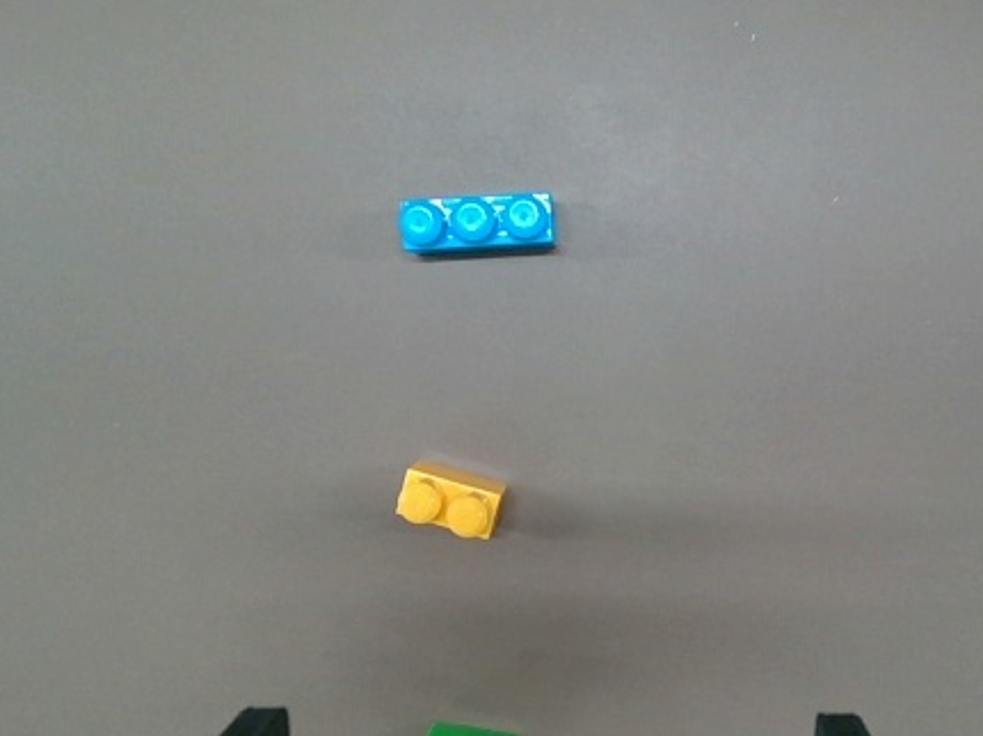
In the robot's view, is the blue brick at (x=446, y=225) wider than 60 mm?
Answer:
no
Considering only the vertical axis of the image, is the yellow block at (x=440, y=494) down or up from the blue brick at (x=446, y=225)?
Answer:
down
